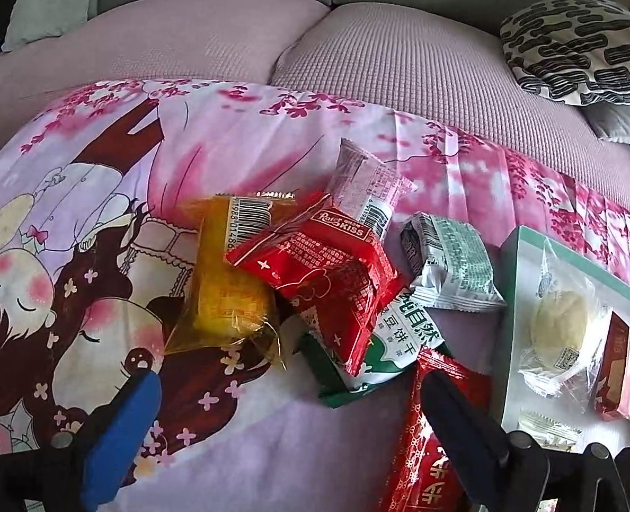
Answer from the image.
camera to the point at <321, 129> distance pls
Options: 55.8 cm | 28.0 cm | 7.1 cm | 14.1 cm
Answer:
28.0 cm
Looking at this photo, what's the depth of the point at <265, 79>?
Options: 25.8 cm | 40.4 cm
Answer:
40.4 cm
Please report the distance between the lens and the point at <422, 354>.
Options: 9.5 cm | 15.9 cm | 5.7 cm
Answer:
15.9 cm
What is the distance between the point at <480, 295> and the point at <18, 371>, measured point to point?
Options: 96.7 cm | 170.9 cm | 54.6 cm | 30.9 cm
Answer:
30.9 cm
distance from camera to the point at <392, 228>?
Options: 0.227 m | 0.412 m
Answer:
0.227 m
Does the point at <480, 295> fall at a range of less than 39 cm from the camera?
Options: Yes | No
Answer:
Yes
